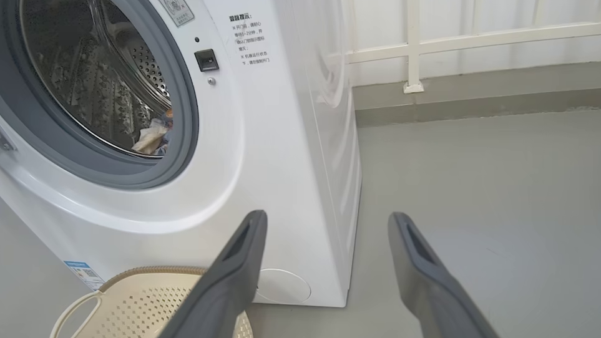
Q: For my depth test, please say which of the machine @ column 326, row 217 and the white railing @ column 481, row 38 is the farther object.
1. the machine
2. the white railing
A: 2
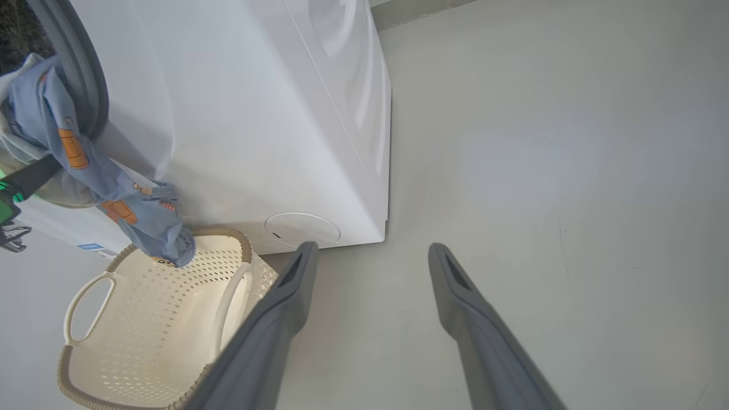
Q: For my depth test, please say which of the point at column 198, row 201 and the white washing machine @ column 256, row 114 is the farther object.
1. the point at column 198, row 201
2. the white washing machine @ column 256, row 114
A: 1
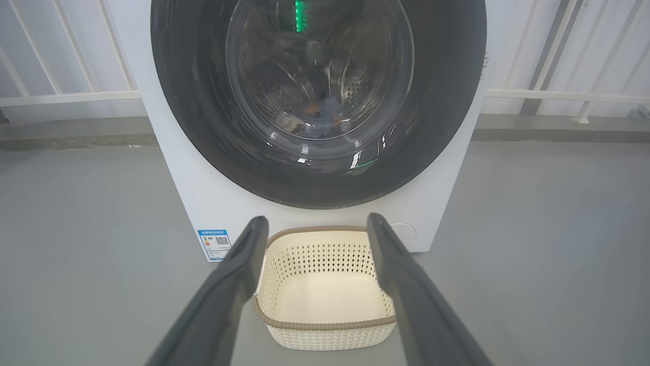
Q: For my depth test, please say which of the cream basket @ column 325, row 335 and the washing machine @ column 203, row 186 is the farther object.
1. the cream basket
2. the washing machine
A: 2
